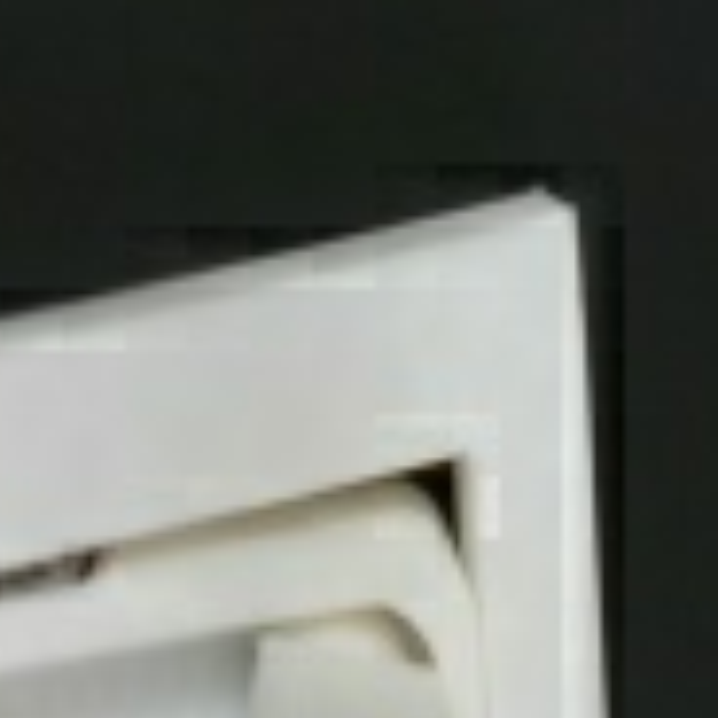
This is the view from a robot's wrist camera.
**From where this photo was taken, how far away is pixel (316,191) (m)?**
0.228 meters

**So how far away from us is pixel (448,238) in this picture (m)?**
0.209 meters

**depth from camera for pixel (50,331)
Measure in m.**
0.205 meters

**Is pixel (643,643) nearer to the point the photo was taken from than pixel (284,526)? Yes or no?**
No

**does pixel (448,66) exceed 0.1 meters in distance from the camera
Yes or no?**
Yes

